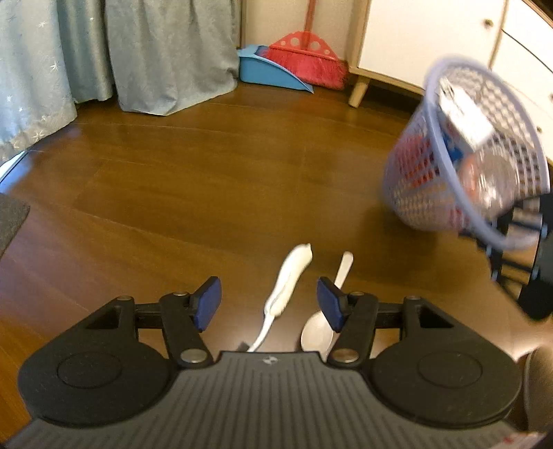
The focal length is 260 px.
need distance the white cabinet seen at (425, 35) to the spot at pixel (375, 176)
42.8 cm.
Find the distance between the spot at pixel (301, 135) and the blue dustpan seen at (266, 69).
32.0 cm.
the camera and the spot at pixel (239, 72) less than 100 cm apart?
Yes.
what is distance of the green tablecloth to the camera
Not found.
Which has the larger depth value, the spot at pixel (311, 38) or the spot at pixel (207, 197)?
The spot at pixel (311, 38).
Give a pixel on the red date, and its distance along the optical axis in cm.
Not in frame.
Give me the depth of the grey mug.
Not in view.
